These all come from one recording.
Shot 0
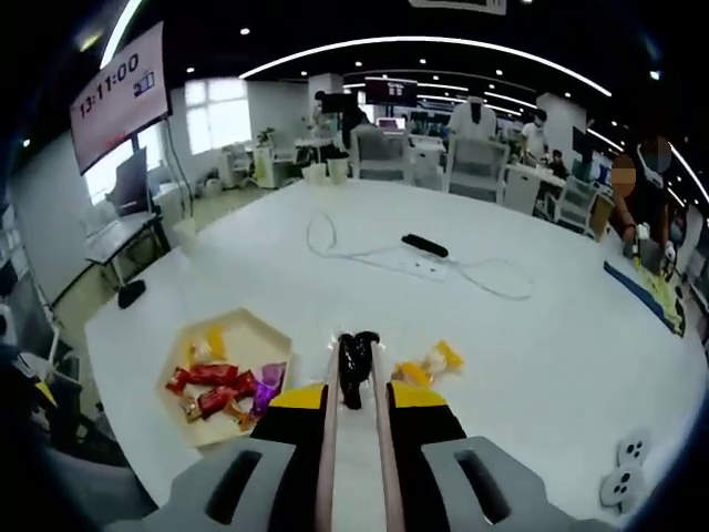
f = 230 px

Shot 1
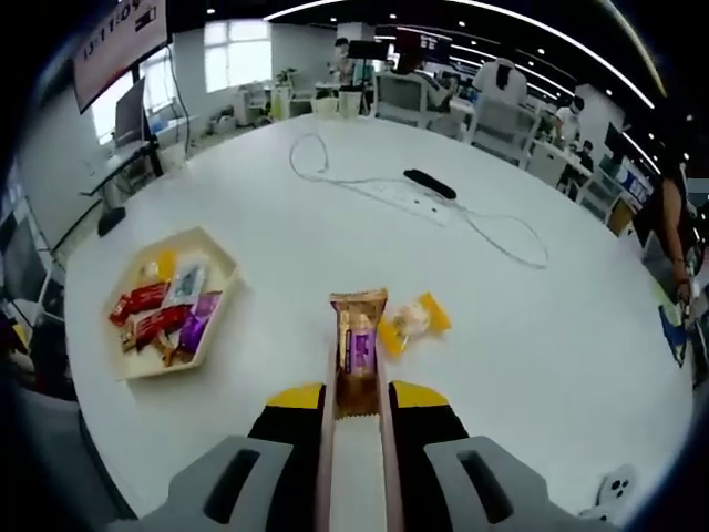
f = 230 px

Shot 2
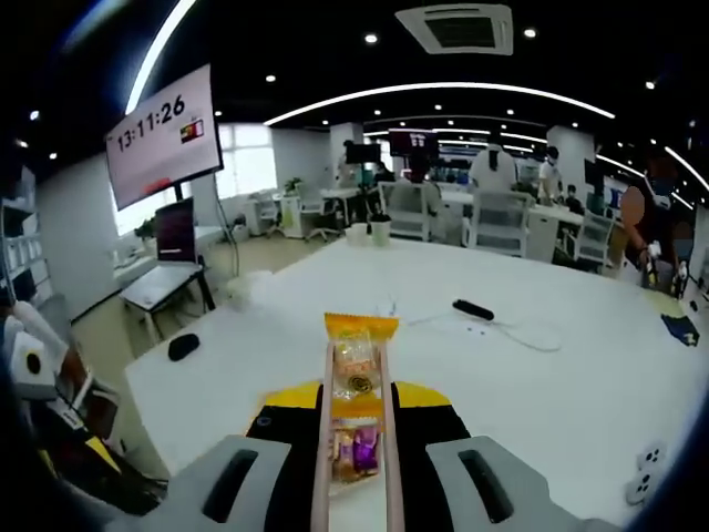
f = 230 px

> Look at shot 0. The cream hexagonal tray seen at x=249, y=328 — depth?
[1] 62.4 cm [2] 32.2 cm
[2]
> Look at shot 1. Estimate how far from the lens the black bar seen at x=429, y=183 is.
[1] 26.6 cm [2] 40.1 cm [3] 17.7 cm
[2]
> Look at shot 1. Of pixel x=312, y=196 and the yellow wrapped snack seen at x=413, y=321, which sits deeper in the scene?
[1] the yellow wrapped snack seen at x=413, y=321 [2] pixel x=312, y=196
[2]
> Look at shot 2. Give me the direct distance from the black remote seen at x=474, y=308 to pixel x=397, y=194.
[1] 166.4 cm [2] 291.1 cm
[1]
